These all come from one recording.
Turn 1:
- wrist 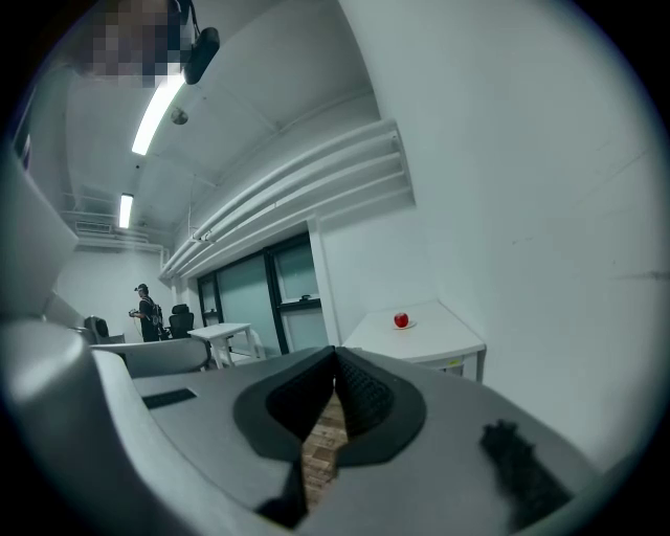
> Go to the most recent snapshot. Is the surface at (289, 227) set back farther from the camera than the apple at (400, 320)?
Yes.
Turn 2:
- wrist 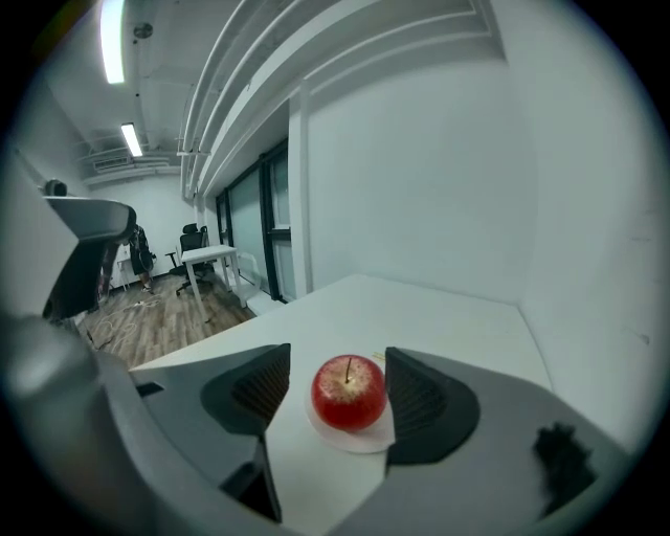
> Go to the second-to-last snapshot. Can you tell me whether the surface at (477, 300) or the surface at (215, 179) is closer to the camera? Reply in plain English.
That's the surface at (477, 300).
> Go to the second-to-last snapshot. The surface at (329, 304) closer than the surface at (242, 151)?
Yes.
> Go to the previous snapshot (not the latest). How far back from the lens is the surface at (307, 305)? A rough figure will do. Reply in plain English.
I'd estimate 195 centimetres.
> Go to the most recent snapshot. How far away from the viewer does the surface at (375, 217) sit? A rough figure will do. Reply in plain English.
It's 59 centimetres away.
